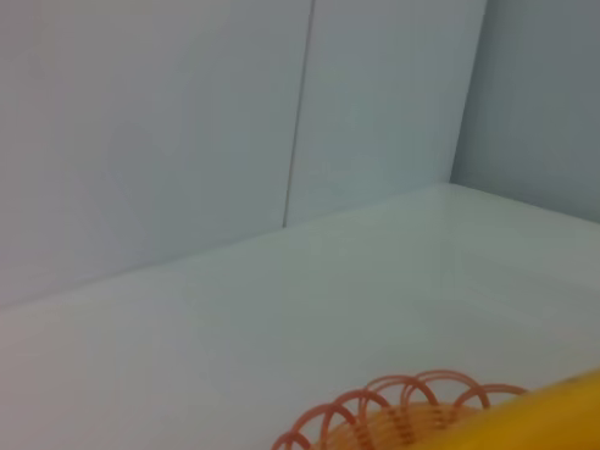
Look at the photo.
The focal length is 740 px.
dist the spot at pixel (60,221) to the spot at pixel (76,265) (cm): 4.1
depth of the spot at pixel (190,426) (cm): 40.4
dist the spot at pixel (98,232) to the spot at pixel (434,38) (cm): 49.5
